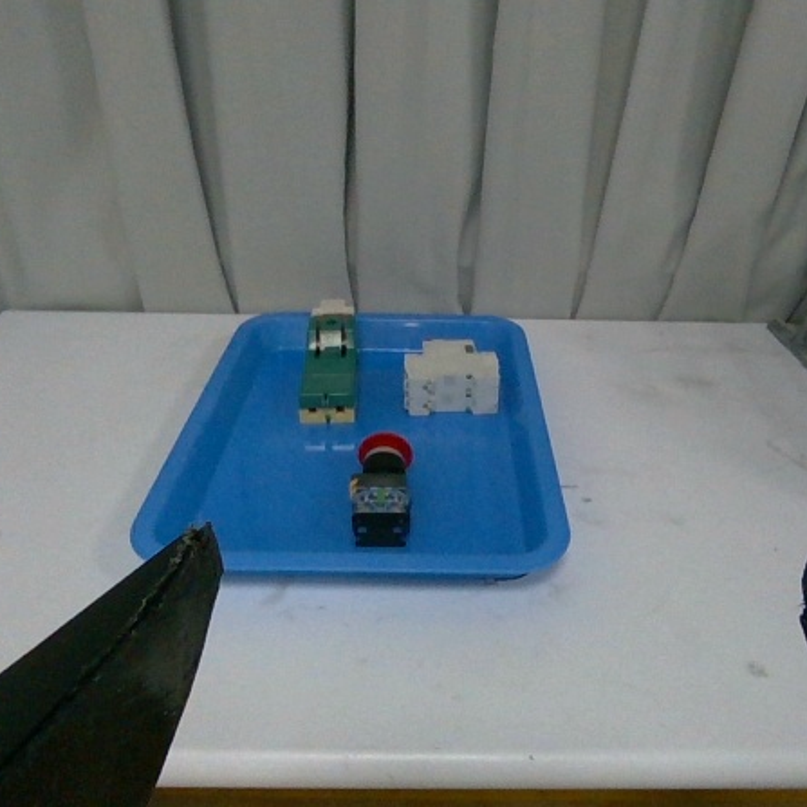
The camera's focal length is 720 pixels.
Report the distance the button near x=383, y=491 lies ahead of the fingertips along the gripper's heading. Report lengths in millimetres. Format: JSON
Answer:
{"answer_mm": 281}
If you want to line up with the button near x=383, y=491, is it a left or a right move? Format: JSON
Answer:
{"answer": "left"}
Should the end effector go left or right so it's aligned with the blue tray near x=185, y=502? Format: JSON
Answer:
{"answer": "left"}
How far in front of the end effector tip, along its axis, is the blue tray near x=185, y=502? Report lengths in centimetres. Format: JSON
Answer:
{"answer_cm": 29.5}
